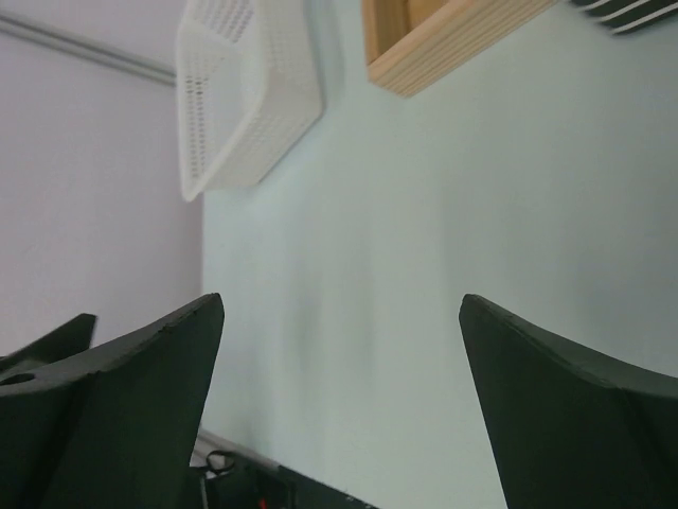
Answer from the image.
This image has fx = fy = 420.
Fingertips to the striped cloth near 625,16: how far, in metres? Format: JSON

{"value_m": 0.250}

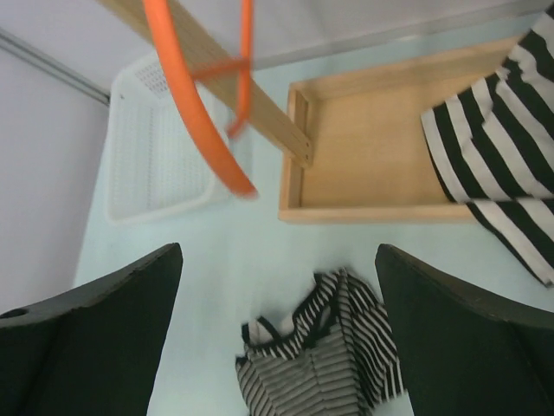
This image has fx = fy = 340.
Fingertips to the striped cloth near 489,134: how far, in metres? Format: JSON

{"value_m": 0.420}

